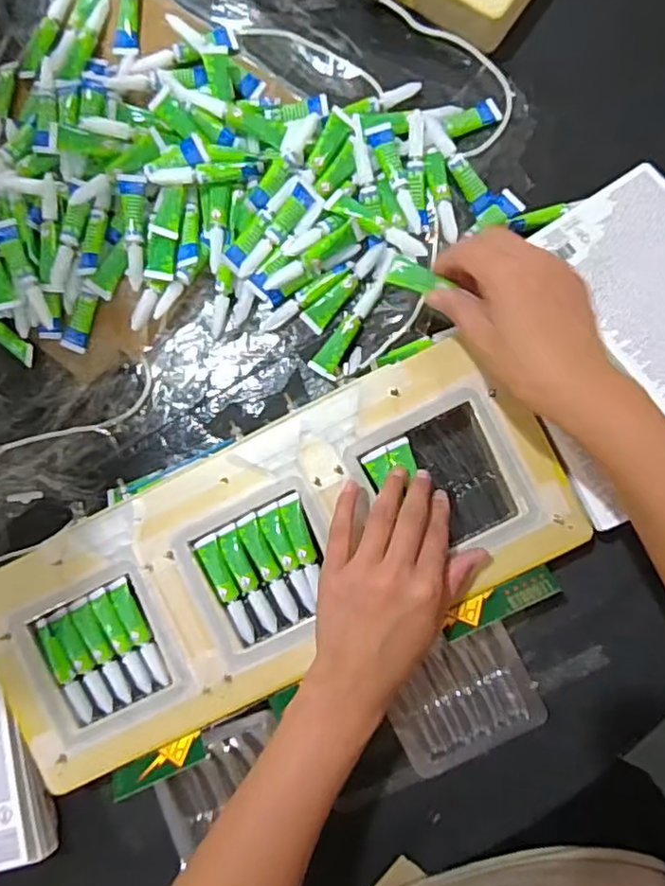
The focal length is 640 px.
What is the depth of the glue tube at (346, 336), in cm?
47.7
